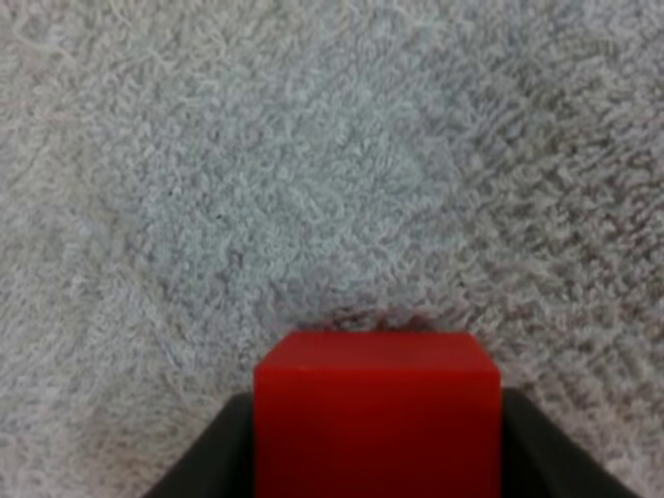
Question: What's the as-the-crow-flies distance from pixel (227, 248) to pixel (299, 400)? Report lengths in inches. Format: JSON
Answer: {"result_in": 2.0}

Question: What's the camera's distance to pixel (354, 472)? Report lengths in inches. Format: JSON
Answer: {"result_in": 3.7}

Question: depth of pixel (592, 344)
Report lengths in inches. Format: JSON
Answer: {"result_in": 5.1}

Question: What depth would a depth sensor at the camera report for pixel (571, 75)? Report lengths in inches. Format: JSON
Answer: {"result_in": 5.0}

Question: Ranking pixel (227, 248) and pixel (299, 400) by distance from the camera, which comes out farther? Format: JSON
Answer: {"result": "pixel (227, 248)"}

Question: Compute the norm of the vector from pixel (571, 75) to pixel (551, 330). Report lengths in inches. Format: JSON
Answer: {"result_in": 2.0}

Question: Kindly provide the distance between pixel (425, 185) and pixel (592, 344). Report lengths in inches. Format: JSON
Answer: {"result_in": 1.9}

